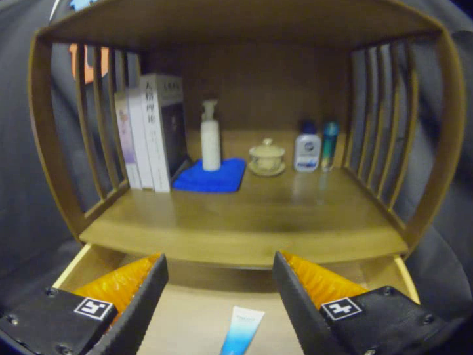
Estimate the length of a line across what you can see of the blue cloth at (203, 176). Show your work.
Real span: about 14.2 cm
Edges: (177, 178), (243, 174)
Apparent span = sqrt((243 - 177)^2 + (178 - 174)^2) = 66 px
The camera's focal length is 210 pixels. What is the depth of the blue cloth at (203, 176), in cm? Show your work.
Distance = focal length * real span / apparent span = 210 * 14.2 / 66 = 45.2 cm
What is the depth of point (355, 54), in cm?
34.1
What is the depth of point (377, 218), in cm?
28.7
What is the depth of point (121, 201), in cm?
38.6
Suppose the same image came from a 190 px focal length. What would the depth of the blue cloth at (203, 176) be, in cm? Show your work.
Distance = focal length * real span / apparent span = 190 * 14.2 / 66 = 40.9 cm
